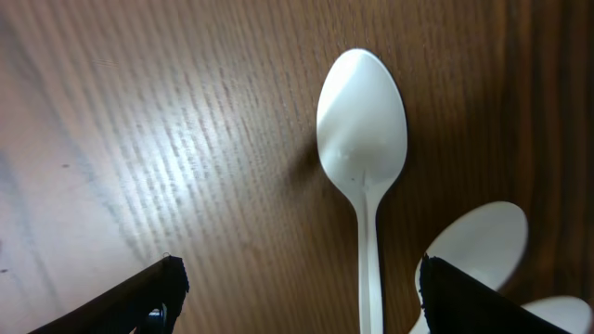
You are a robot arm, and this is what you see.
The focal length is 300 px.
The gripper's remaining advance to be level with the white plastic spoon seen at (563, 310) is 2.6 cm.
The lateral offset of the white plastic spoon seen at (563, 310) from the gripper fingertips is 12.5 cm to the right.
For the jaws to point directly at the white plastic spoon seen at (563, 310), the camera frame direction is down.
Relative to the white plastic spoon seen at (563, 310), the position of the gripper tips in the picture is higher.
